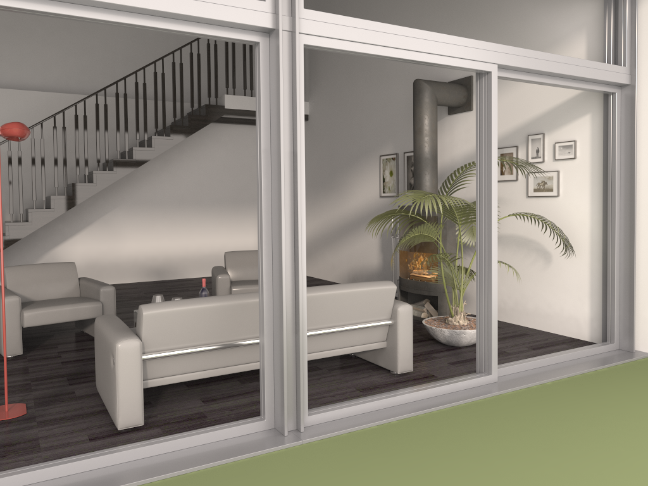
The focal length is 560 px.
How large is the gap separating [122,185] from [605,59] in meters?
7.16

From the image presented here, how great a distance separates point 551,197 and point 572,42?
1436 mm

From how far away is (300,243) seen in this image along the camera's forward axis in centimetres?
306

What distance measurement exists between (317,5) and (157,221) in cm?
446

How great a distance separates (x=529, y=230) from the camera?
18.5ft

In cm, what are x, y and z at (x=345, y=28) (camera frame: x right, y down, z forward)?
(12, -111, 322)

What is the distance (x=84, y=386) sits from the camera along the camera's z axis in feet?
13.1

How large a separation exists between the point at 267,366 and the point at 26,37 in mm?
8542

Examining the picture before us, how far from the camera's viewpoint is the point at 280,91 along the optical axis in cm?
298

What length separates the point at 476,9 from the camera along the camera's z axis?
6169 millimetres

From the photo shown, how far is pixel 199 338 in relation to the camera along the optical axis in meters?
3.40

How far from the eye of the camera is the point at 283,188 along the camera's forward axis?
3003 mm

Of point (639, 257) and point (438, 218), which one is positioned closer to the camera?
point (639, 257)

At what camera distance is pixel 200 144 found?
9704 millimetres

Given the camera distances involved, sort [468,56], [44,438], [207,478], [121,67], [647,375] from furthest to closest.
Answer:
[121,67] → [647,375] → [468,56] → [44,438] → [207,478]

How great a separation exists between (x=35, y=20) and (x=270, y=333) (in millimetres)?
8580

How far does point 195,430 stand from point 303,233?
121 cm

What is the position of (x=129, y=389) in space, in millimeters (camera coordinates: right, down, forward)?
(-1089, 941, 3139)

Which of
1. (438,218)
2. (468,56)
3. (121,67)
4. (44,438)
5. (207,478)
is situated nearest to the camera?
(207,478)

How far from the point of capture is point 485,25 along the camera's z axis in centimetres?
606

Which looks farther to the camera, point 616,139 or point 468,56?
point 616,139

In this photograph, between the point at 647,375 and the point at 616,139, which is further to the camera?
the point at 616,139

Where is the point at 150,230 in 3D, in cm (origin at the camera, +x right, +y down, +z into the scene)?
(-288, 16, 931)
